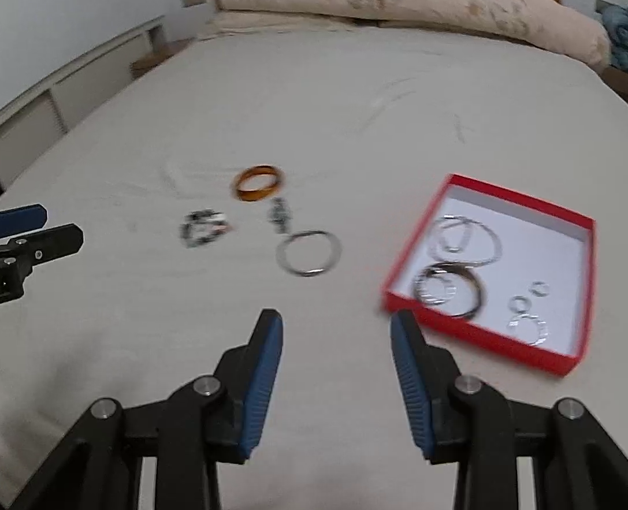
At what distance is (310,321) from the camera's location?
0.35 m

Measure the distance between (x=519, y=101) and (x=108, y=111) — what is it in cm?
112.7

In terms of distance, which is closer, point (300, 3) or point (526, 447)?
point (526, 447)

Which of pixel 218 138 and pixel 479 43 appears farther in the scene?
pixel 479 43

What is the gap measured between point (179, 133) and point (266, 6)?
930 mm

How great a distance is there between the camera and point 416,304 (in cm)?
31.0

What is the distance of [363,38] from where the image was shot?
3.473 feet

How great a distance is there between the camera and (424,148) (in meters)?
0.54

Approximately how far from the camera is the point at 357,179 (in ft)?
1.63

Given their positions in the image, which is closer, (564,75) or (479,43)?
(564,75)

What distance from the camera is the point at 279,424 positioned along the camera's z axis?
28.3cm

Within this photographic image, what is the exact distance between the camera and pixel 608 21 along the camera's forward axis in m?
0.91

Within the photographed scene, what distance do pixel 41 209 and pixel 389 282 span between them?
31.4 cm

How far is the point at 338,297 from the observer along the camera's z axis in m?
0.37

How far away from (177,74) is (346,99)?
68.5 cm

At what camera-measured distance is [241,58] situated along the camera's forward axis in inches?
40.84

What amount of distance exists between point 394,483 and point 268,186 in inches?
16.15

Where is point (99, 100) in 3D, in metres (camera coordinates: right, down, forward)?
(-1.136, -0.766, 1.472)

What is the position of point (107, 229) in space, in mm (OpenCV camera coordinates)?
(-329, -34, 494)

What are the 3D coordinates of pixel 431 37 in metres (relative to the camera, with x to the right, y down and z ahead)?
(0.397, -0.747, 1.008)

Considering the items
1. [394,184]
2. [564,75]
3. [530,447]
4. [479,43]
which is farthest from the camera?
[479,43]

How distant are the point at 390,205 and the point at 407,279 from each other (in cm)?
12.5

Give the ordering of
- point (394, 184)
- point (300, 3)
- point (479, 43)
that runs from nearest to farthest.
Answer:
point (394, 184) → point (479, 43) → point (300, 3)
